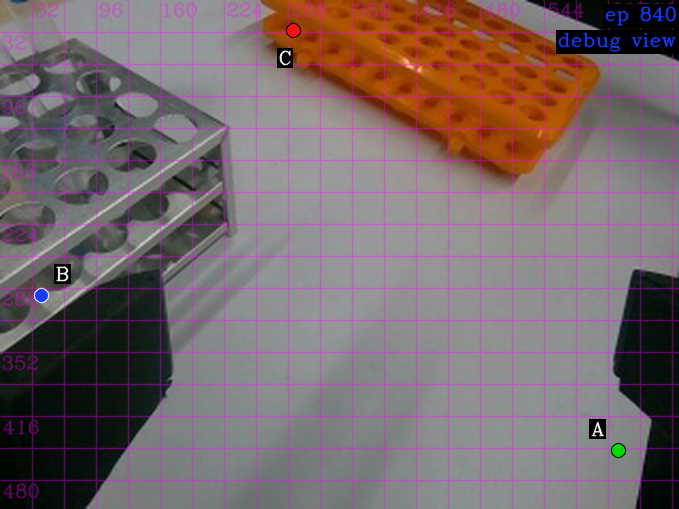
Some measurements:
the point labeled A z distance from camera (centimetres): 22
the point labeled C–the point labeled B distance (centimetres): 27
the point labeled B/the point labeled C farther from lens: point labeled C
